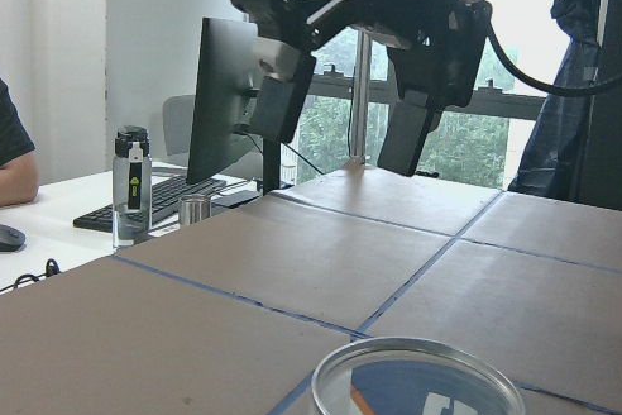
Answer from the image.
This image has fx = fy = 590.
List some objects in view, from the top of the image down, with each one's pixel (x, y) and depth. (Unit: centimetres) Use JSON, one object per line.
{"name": "black computer monitor", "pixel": [229, 75], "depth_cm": 119.4}
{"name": "clear water bottle", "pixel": [132, 162], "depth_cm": 106.2}
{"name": "black keyboard", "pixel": [166, 195], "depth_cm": 139.8}
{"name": "silver metal cup", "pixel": [194, 208], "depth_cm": 107.1}

